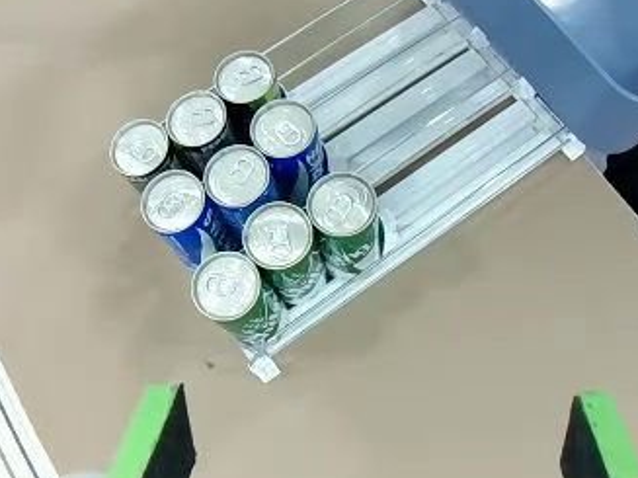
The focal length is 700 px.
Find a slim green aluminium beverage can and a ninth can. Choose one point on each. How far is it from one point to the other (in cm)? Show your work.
Slim green aluminium beverage can: pixel (342, 207), depth ≈ 51.7 cm
Ninth can: pixel (281, 129), depth ≈ 54.2 cm
Offset in the image plane ≈ 7.7 cm
Depth offset = 54.2 - 51.7 = 2.5 cm
Total distance = sqrt(offset in the image plane^2 + depth offset^2) = sqrt(7.7^2 + 2.5^2) = 8.1 cm
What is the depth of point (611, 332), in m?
0.612
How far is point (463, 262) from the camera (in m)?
0.642
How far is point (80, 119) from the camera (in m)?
0.719
